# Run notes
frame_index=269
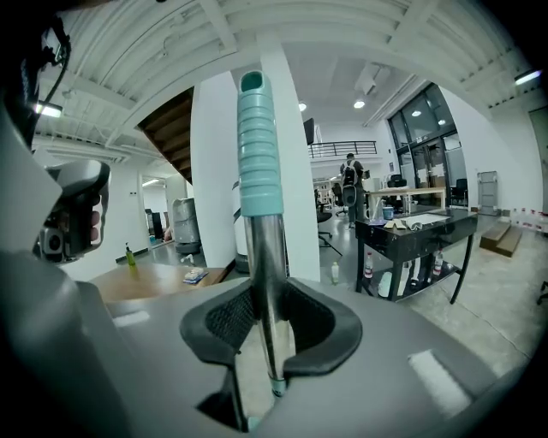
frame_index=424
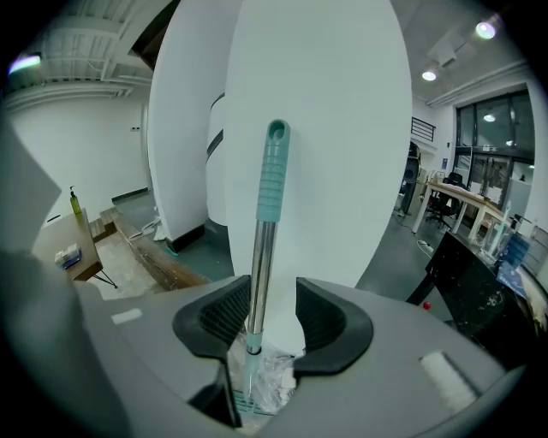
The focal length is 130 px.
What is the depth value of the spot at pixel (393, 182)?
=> 0.09 m
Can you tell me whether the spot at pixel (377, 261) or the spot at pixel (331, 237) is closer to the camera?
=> the spot at pixel (331, 237)
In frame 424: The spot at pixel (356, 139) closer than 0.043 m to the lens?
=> no
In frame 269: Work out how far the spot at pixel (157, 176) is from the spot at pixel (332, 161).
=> 7.18 m
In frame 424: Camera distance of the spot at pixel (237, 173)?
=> 0.14 m
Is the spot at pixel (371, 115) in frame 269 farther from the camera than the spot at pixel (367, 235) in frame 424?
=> yes
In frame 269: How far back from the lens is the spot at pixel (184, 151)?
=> 2.04 m
